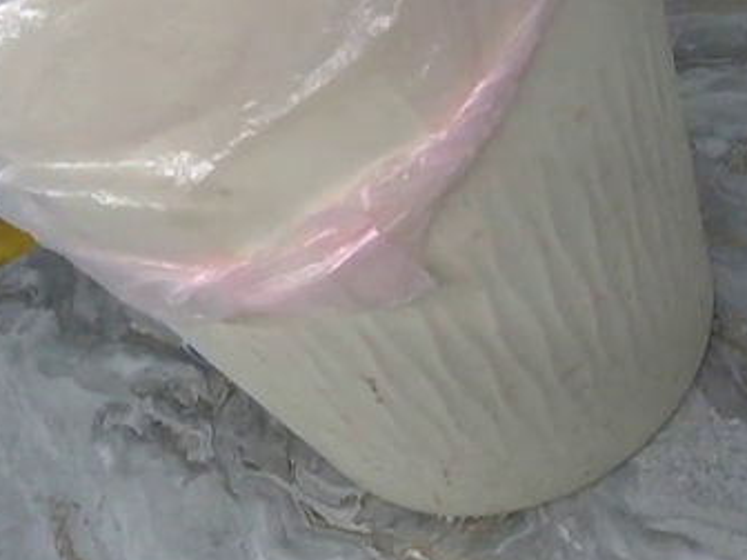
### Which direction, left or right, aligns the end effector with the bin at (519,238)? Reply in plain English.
Aligning the TCP with the bin at (519,238) requires a shift to the right.

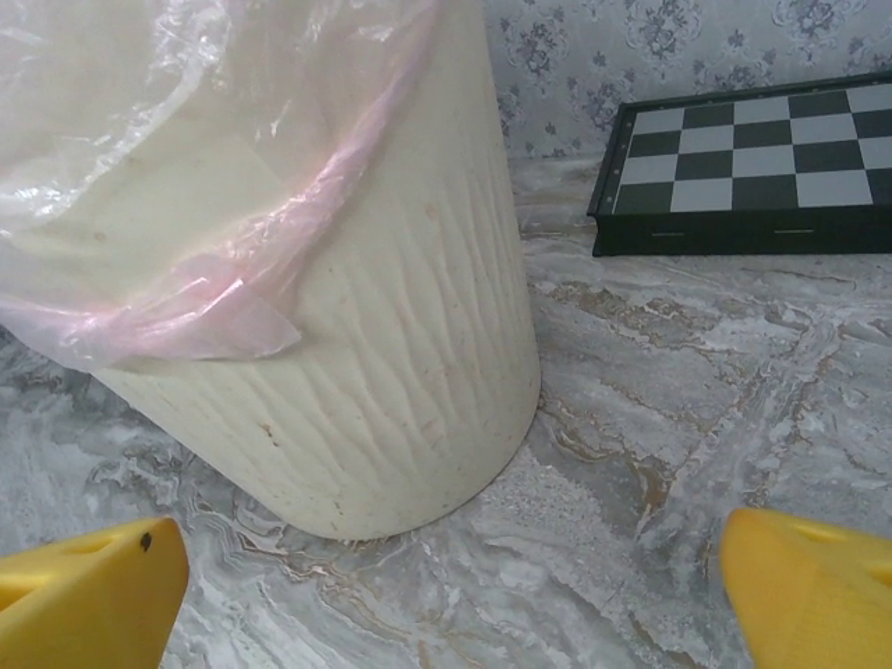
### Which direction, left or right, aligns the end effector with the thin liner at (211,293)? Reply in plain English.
Aligning the TCP with the thin liner at (211,293) requires a shift to the left.

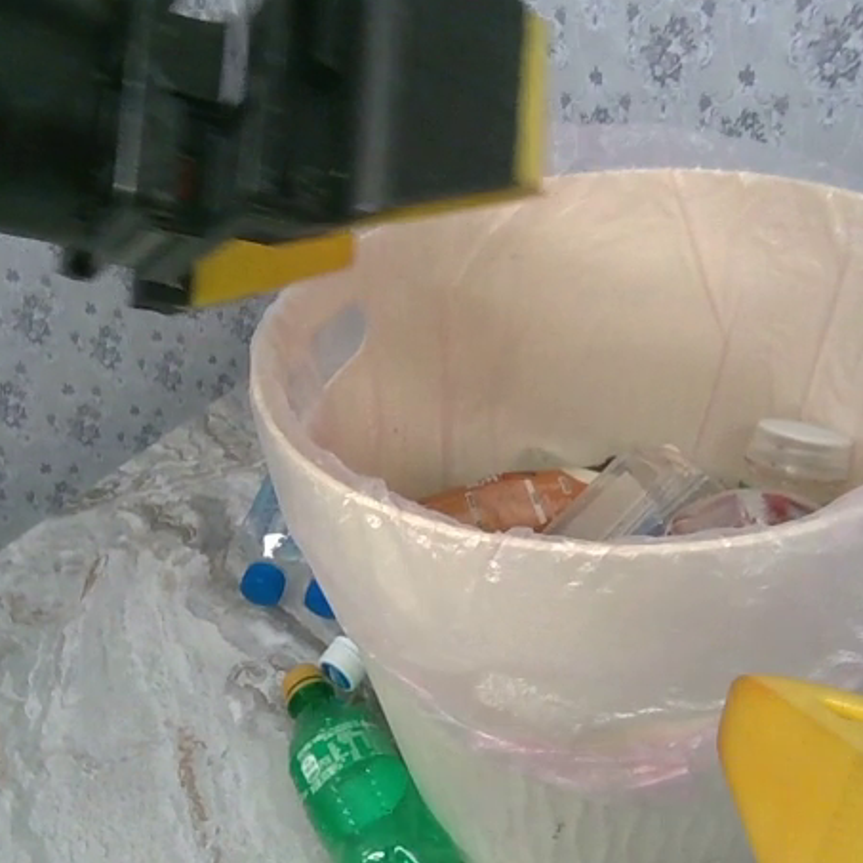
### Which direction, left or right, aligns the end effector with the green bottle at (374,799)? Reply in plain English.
Aligning the TCP with the green bottle at (374,799) requires a shift to the right.

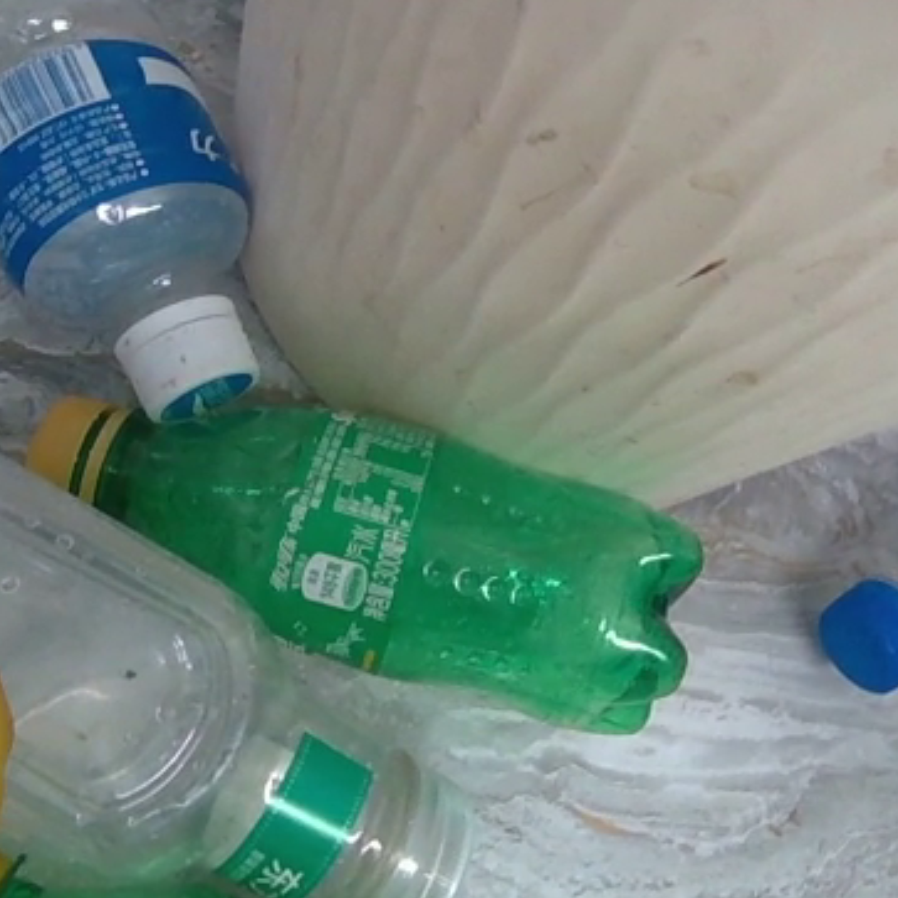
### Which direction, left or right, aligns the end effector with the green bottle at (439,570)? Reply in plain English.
Aligning the TCP with the green bottle at (439,570) requires a shift to the left.

